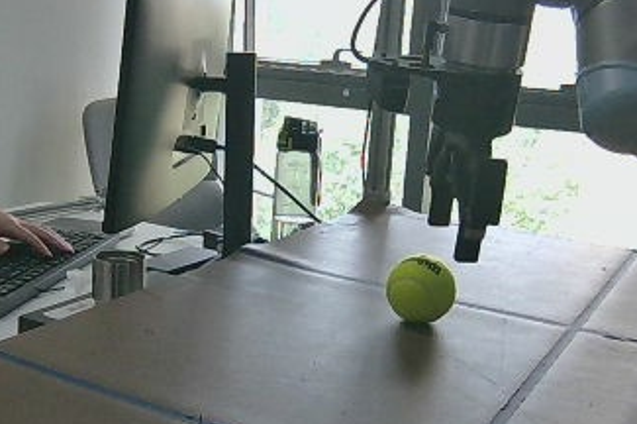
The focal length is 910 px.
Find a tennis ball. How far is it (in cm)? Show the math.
Location: (422, 281)
Opposite edges: (387, 289), (455, 289)
Size in the image = 455 - 387 = 68 px
Real size ≈ 6.5 cm
Depth = focal length × real size / size in the image = 910 × 6.5 / 68 = 87.0 cm
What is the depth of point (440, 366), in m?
0.78
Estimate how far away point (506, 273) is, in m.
1.09
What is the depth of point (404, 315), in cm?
87.7
